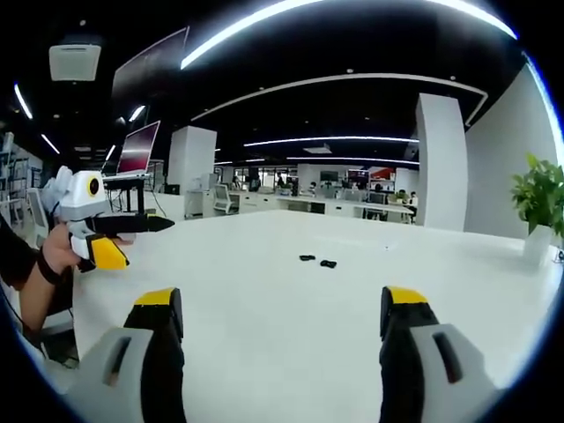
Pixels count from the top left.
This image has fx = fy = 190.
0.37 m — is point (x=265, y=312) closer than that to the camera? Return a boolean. True
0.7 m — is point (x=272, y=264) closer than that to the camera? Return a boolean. True
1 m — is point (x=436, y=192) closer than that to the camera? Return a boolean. False
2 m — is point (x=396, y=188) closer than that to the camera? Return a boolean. False
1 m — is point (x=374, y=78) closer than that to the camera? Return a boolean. False
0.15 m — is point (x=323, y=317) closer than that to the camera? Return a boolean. False
